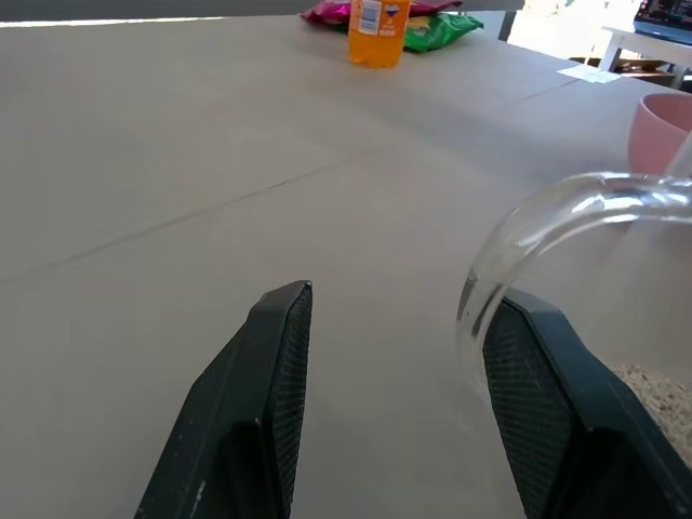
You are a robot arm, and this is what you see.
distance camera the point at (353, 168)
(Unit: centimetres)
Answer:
That's 27.5 centimetres.
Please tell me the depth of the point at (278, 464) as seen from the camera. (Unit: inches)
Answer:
The camera is 2.5 inches from the point at (278, 464).
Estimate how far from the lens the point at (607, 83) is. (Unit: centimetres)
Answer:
Depth: 57.8 centimetres.
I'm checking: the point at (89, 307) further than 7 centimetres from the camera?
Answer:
Yep.
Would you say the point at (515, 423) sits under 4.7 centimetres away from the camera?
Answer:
Nope.
